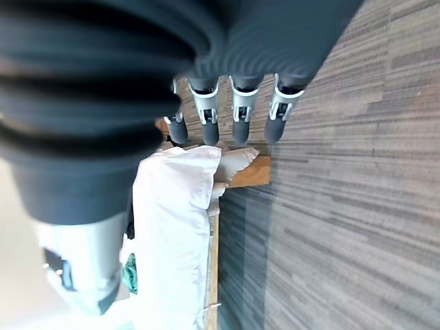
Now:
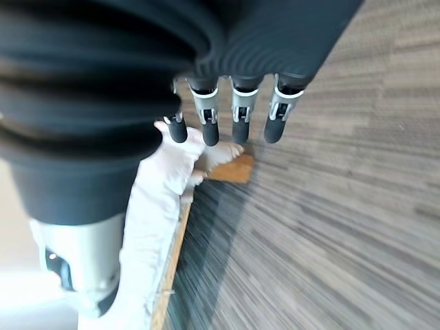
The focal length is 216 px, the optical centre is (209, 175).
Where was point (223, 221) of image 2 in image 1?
[253, 225]
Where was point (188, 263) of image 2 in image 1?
[229, 273]
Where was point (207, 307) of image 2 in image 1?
[257, 314]
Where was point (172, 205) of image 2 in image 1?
[202, 221]
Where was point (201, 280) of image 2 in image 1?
[244, 288]
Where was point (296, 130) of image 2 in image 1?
[308, 120]
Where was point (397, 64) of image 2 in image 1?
[396, 32]
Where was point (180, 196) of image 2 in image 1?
[207, 210]
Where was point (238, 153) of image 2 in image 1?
[254, 157]
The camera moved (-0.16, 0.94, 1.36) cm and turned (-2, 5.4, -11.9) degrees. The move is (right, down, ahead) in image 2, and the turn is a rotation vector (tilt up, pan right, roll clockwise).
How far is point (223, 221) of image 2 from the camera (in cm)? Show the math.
Match in image 1: (253, 225)
Lens distortion: small
Corrected for the turn = (253, 225) rotated by (2, -5.4, 11.9) degrees = (222, 222)
Parallax in x = 222 - 223 = -1 px, too small to triangulate
Depth ≈ 102.1 cm
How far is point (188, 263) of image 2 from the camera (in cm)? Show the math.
Match in image 1: (229, 273)
Lens distortion: small
Corrected for the turn = (229, 273) rotated by (2, -5.4, 11.9) degrees = (189, 264)
Parallax in x = 189 - 188 = 1 px, too small to triangulate
Depth ≈ 123.0 cm
